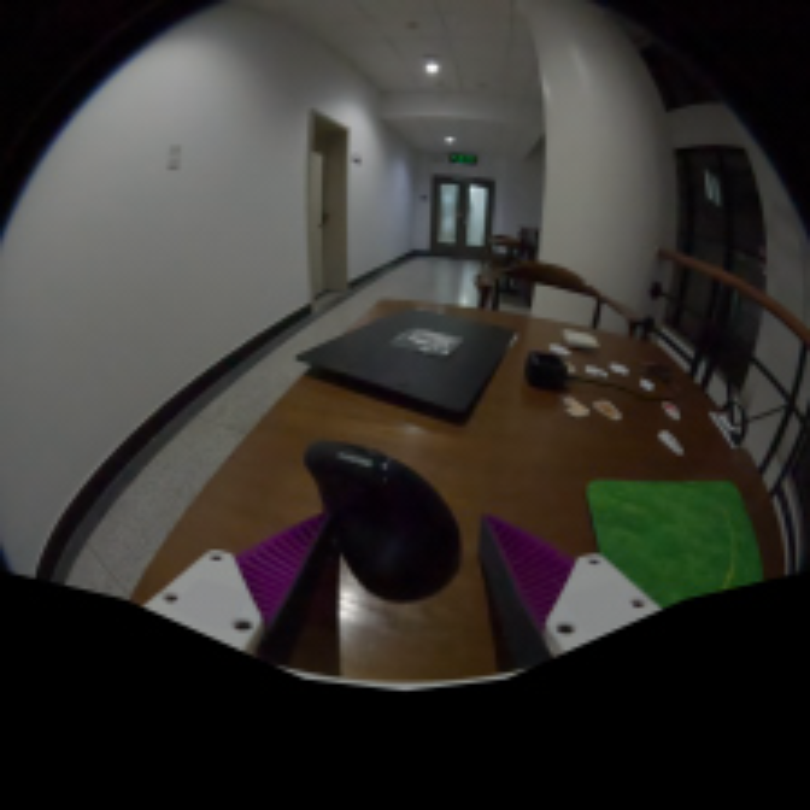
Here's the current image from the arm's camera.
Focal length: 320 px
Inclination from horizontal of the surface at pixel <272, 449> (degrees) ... 0
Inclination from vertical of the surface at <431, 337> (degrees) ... 86
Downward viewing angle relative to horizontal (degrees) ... 34
